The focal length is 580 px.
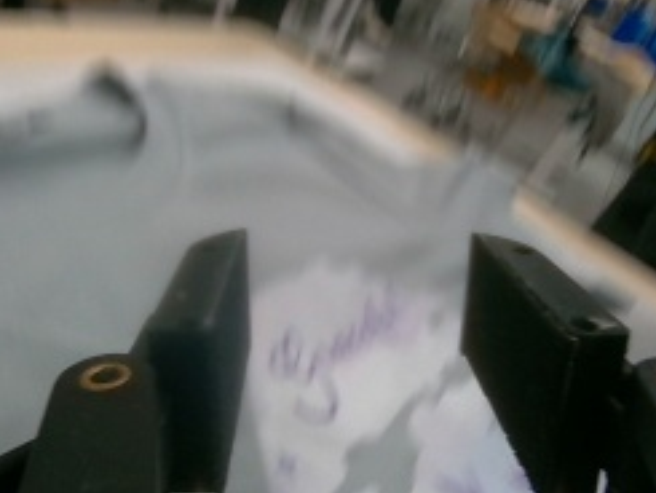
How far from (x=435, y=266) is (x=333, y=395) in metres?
0.120

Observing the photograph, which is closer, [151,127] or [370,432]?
[370,432]

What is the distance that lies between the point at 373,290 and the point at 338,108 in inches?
8.44

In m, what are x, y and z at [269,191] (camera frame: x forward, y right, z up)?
(0.271, -0.028, 0.025)

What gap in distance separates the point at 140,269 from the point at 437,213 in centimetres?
20.0

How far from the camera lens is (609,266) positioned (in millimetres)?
406

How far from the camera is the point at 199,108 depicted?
0.312 meters

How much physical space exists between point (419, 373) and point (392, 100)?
3.142m

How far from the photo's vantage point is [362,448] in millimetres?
169

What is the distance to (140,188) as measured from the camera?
0.740 feet

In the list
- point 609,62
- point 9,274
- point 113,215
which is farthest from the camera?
point 609,62

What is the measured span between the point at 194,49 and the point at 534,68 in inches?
36.33

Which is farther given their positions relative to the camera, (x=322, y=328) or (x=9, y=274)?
(x=322, y=328)

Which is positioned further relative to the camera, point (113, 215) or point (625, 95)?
point (625, 95)

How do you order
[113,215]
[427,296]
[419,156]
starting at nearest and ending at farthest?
[113,215], [427,296], [419,156]

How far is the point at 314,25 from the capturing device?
276.4 centimetres

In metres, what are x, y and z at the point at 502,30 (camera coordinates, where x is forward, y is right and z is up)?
(1.246, 0.363, 0.451)

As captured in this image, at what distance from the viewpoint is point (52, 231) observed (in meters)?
0.183

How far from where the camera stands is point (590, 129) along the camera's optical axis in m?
1.223

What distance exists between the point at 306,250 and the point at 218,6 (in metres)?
2.806

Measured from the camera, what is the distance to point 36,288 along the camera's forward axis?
0.162 meters

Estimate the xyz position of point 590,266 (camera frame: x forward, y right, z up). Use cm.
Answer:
(38.7, 17.1, -1.3)

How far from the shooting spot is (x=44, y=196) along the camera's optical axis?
196mm
